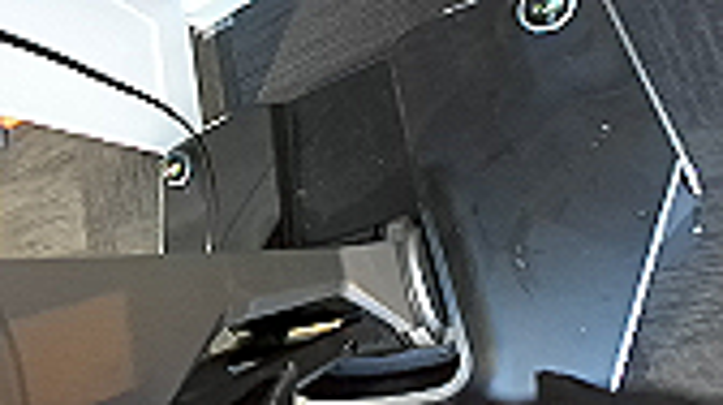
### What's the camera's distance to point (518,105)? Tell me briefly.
Point (518,105) sits about 40.0 centimetres away.

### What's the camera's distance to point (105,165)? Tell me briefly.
Point (105,165) sits about 107.8 centimetres away.

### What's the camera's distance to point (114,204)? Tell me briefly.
Point (114,204) sits about 105.1 centimetres away.

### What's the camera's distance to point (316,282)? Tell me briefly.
Point (316,282) sits about 22.6 centimetres away.

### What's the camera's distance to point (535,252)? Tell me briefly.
Point (535,252) sits about 36.6 centimetres away.

